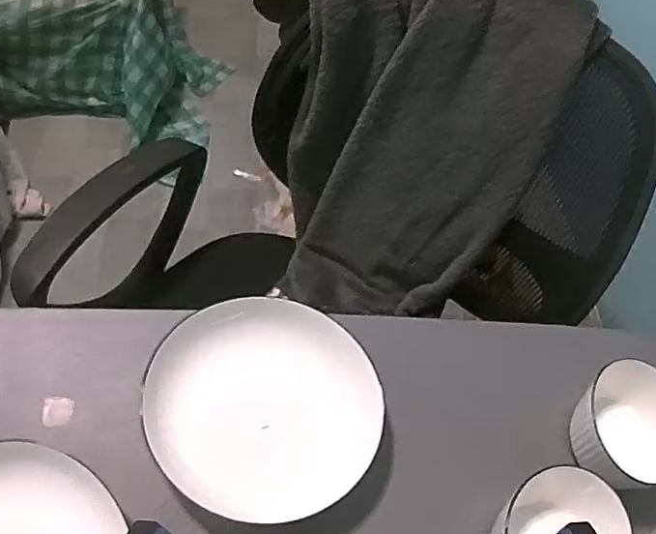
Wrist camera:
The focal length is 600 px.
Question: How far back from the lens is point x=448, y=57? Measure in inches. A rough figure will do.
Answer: approximately 19 inches

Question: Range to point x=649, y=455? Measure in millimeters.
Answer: approximately 401 millimeters

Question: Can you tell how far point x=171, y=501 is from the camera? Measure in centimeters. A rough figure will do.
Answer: approximately 35 centimeters

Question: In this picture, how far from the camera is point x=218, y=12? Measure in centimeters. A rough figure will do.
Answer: approximately 178 centimeters

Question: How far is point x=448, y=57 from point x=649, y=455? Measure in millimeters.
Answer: approximately 371 millimeters

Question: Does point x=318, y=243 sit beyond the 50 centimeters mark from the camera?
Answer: yes

